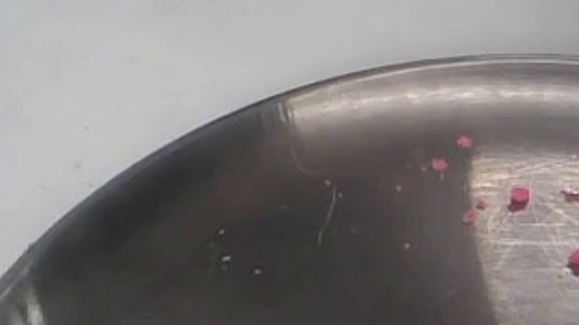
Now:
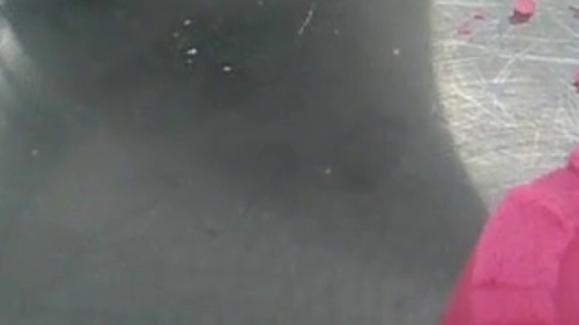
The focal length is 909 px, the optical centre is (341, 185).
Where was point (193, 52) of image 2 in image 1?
[227, 259]
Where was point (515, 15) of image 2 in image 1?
[512, 203]
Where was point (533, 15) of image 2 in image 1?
[528, 202]
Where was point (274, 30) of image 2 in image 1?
[298, 232]
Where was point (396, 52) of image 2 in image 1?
[407, 245]
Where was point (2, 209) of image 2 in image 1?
out of view
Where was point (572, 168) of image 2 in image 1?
out of view
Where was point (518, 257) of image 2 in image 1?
out of view
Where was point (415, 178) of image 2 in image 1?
out of view
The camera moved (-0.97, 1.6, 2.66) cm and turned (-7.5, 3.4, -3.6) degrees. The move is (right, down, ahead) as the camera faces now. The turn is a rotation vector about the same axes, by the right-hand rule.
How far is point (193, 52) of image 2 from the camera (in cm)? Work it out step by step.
In image 1: (227, 259)
Lens distortion: small
With the camera's turn undone = (227, 259) rotated by (7.5, -3.4, 3.6) degrees = (171, 131)
Disparity in y = 131 - 52 = 79 px
Pixels from centre = 131 - 185 = -54 px
Depth = (focal length × move down - pixels from centre × move ahead) / disparity = (909 × 1.6 - (-54) × 2.66) / 79 = (1454.4 - (-143.64)) / 79 = 1598.04 / 79 = 20.2 cm
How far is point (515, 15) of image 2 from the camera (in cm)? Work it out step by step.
In image 1: (512, 203)
Lens distortion: small
With the camera's turn undone = (512, 203) rotated by (7.5, -3.4, 3.6) degrees = (460, 93)
Disparity in y = 93 - 15 = 78 px
Pixels from centre = 93 - 185 = -92 px
Depth = (focal length × move down - pixels from centre × move ahead) / disparity = (909 × 1.6 - (-92) × 2.66) / 78 = (1454.4 - (-244.72)) / 78 = 1699.12 / 78 = 21.8 cm
